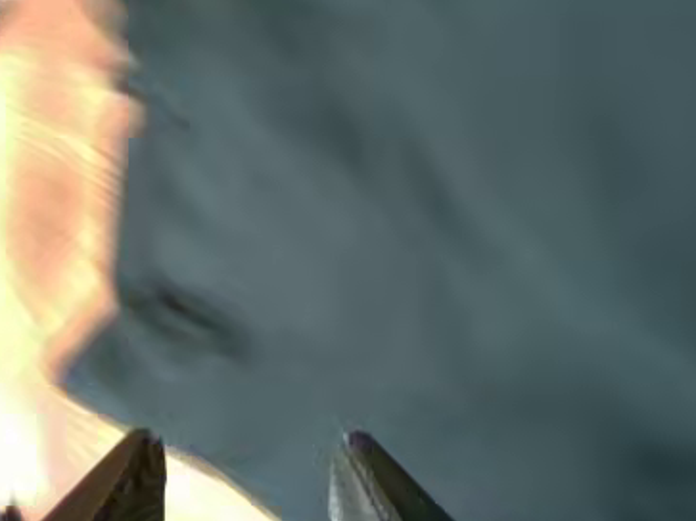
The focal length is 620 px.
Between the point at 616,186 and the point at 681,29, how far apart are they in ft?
0.124

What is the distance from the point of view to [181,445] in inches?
10.83

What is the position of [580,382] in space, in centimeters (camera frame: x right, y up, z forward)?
(5.9, -3.1, 17.4)

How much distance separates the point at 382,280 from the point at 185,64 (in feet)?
0.519

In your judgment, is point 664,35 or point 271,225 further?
point 271,225

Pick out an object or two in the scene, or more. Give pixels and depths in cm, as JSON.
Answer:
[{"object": "black fabric", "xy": [501, 179], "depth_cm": 18.3}]

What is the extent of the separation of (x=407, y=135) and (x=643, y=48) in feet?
0.226

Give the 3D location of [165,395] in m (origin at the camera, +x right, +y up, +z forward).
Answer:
(-0.082, -0.061, 0.272)

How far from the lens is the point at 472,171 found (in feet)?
0.618

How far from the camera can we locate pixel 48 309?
0.442 meters

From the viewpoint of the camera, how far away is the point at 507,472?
0.622ft

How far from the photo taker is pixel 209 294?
26.8cm

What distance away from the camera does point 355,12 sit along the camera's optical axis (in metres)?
0.215

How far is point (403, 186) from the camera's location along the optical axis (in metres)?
0.204

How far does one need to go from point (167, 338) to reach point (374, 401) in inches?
4.02

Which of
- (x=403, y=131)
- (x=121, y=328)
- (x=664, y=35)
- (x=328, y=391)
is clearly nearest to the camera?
(x=664, y=35)

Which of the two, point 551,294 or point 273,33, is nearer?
point 551,294

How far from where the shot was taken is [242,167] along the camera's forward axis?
0.261m
